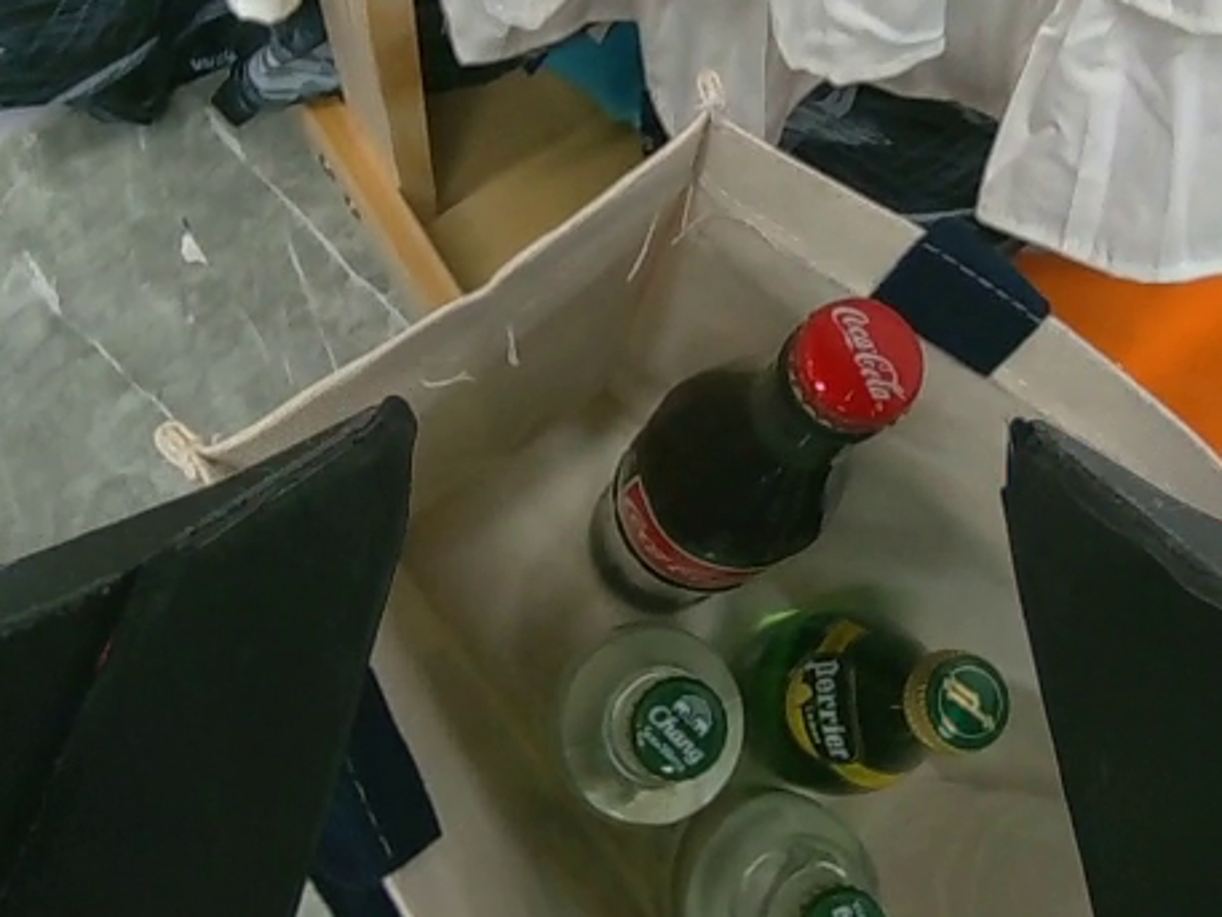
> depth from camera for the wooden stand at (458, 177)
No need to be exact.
About 50cm.
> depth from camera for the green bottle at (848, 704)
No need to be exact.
About 33cm.
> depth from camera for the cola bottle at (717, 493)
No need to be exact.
About 28cm.
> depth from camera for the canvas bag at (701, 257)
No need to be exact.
About 30cm.
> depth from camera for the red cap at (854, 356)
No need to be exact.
About 21cm.
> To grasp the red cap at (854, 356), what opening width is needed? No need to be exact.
Best guess: 3cm.
